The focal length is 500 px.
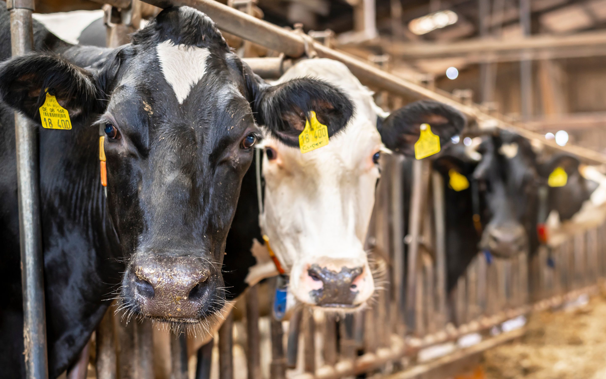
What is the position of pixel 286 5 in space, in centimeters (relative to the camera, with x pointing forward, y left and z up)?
(770, 26, 285)

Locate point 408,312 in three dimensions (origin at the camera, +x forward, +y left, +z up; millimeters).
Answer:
(3750, -796, -931)

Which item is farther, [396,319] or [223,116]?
[396,319]

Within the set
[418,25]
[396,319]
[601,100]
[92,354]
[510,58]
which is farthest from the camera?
[601,100]

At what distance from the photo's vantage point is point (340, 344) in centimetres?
332

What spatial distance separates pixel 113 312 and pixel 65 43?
1017 millimetres

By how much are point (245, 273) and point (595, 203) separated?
5.86 meters

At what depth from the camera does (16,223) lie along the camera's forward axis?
5.23 feet

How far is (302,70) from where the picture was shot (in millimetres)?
2031

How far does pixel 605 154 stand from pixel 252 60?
9.40m

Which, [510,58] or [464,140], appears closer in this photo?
[464,140]

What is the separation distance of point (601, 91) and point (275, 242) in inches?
526

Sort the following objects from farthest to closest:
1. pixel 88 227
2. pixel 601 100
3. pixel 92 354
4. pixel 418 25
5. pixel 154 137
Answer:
pixel 601 100 → pixel 418 25 → pixel 92 354 → pixel 88 227 → pixel 154 137

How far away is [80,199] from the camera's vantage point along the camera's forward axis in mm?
1642

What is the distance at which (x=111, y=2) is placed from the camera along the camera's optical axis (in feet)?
5.47

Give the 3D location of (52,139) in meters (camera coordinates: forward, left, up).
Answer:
(1.64, 0.83, 0.16)

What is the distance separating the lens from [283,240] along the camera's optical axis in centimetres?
196

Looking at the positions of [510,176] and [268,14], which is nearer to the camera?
[510,176]

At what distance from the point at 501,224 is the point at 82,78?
3.24m

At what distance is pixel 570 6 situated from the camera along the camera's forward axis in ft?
36.2

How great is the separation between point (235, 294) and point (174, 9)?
1193mm

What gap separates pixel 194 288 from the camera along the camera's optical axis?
3.97 ft

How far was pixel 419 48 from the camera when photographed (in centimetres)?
635
